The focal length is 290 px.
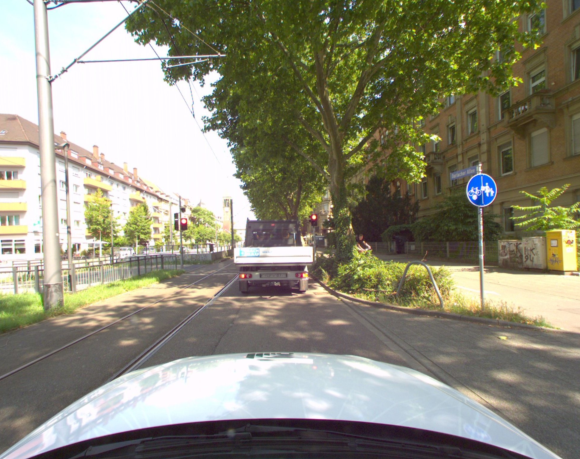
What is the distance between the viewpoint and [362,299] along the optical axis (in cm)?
696

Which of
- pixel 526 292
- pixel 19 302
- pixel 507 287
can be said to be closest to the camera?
pixel 19 302

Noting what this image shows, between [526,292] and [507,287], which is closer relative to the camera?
[526,292]

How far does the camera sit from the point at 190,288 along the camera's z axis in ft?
31.6

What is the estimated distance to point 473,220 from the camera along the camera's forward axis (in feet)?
50.7

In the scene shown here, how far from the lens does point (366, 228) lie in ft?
89.6

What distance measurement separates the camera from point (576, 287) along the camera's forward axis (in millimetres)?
7658

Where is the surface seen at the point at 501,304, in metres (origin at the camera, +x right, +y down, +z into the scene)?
(4.31, 1.53, 6.29)

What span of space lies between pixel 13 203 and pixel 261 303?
143 feet

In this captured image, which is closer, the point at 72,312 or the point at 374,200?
the point at 72,312

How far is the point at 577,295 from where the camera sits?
23.0 feet

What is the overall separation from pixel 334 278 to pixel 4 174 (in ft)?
153

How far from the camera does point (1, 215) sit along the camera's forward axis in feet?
112

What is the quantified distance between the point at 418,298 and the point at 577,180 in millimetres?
15192

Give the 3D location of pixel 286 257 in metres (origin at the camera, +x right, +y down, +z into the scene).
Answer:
(-0.12, 0.74, 7.72)

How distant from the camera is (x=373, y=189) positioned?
28967 mm

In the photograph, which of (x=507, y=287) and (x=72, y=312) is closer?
(x=72, y=312)

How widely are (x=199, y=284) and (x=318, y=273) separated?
4.80 metres

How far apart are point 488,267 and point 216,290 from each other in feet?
34.7

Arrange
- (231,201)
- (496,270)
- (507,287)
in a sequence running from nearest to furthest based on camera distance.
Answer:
(507,287) < (496,270) < (231,201)

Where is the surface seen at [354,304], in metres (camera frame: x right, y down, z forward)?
(1.46, 1.74, 6.80)

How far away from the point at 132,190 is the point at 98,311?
67425 mm

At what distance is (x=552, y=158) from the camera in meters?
16.9
